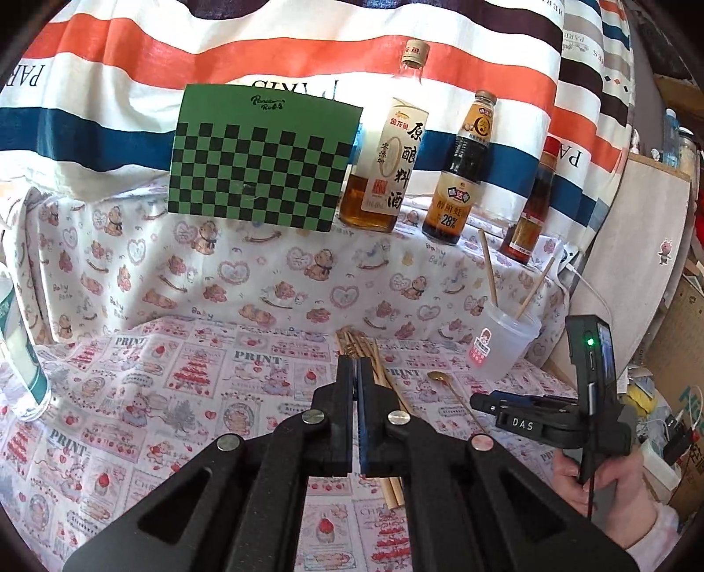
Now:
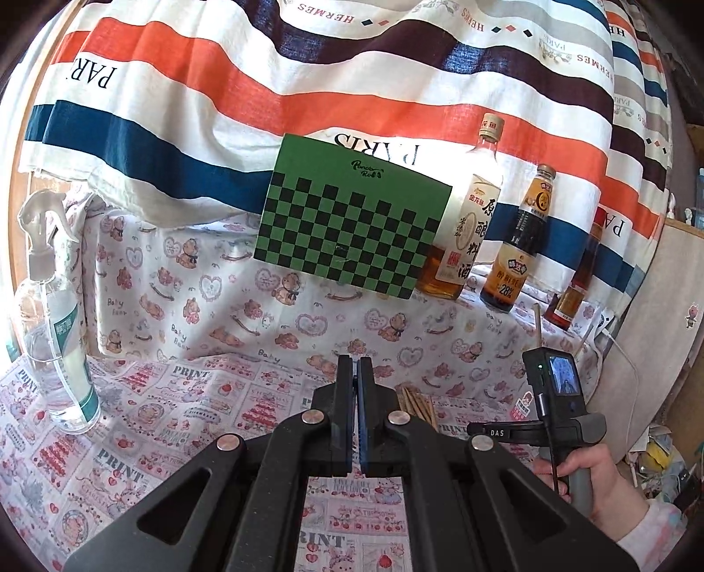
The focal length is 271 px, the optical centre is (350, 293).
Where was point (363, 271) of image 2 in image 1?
[275, 207]
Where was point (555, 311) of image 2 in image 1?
[511, 245]
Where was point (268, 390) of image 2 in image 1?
[200, 347]
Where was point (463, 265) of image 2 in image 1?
[392, 194]
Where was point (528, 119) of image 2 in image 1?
[461, 47]
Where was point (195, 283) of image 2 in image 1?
[123, 250]
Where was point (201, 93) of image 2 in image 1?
[116, 67]
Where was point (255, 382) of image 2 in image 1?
[189, 340]
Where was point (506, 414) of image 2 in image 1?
[465, 355]
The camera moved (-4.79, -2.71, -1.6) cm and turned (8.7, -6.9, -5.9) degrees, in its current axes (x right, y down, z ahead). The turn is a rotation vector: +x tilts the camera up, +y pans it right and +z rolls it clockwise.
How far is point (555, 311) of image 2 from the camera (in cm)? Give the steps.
In image 1: (511, 245)
Lens distortion: too large to triangulate
Depth ≈ 40.5 cm
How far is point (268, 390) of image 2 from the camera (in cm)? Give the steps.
In image 1: (200, 347)
Lens distortion: too large to triangulate
Depth ≈ 29.0 cm
